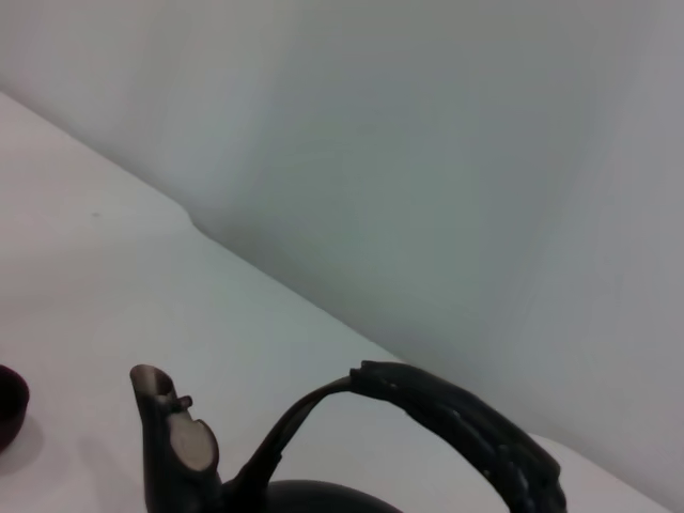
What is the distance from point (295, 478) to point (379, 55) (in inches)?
12.87

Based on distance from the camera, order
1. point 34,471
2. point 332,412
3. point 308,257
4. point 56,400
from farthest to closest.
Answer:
1. point 308,257
2. point 332,412
3. point 56,400
4. point 34,471

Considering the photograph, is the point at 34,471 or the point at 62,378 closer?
the point at 34,471

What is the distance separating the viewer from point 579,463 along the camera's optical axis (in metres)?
0.458

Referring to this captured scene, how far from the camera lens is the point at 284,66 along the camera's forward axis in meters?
0.565

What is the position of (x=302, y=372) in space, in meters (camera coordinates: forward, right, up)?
(0.450, -0.032, -0.080)

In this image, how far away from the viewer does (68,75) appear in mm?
726

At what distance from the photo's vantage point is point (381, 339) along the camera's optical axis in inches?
21.73

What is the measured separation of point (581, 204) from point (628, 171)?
37mm

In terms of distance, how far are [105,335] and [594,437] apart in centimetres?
34.9

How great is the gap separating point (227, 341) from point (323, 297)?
0.464 ft

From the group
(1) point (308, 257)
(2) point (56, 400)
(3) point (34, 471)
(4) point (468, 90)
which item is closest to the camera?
(3) point (34, 471)

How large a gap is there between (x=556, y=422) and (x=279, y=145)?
0.326 metres

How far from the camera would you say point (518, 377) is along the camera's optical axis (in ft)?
1.628

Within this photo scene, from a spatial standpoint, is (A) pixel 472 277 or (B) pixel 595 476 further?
(A) pixel 472 277

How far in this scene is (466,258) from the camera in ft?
1.643

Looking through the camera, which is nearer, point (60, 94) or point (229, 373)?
point (229, 373)

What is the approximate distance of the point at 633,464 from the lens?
0.465m

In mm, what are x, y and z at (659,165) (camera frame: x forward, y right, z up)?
(418, 199, 60)

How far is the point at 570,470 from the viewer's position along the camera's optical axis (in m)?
0.447

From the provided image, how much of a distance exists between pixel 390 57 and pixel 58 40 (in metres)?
0.424

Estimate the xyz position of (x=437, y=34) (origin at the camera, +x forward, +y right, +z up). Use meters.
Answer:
(0.485, 0.066, 0.166)

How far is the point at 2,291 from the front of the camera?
0.423 meters
